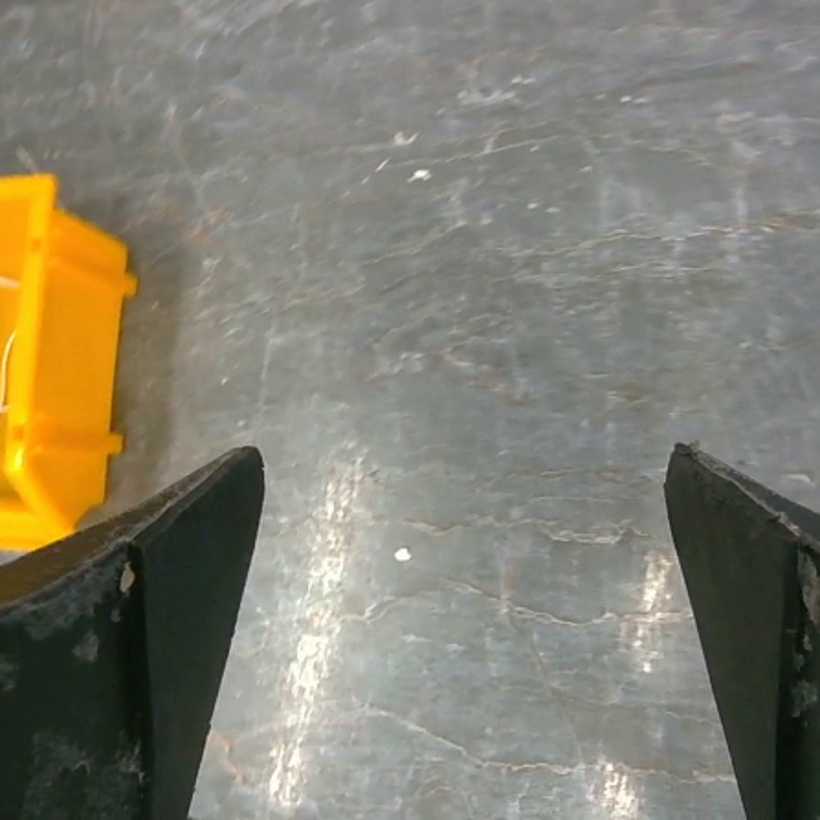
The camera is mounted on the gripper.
### Give the lateral move that would center the gripper on the yellow plastic bin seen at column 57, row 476.
19.3 centimeters left

### What's the distance from my viewpoint to the yellow plastic bin?
approximately 33.7 centimeters

